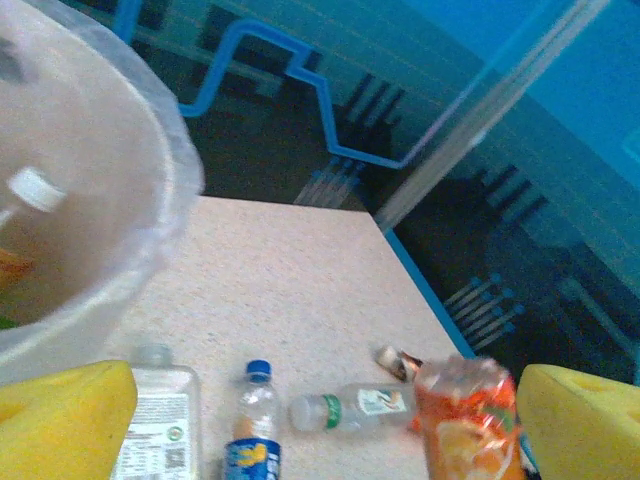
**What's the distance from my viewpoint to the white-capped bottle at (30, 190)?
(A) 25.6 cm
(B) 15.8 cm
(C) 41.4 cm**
A

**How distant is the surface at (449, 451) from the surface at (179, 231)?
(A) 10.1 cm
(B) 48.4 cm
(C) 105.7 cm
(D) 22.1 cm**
D

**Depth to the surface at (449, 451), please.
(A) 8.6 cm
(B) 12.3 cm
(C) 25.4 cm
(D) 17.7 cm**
C

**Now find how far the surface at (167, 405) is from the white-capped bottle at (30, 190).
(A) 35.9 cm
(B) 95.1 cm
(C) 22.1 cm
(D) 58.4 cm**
C

